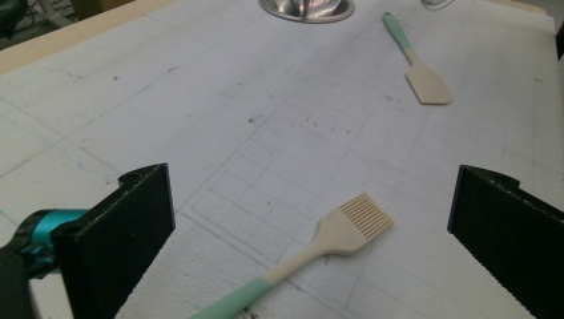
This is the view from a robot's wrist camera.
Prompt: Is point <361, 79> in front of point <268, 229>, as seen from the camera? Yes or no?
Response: no

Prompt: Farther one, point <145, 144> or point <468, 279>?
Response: point <145, 144>

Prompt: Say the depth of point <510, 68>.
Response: approx. 0.354 metres

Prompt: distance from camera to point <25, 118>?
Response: approx. 0.251 metres

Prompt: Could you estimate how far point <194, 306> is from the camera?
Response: approx. 0.162 metres

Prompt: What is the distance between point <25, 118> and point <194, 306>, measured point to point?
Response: approx. 0.229 metres

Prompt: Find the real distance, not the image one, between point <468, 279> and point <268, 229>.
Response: approx. 0.131 metres

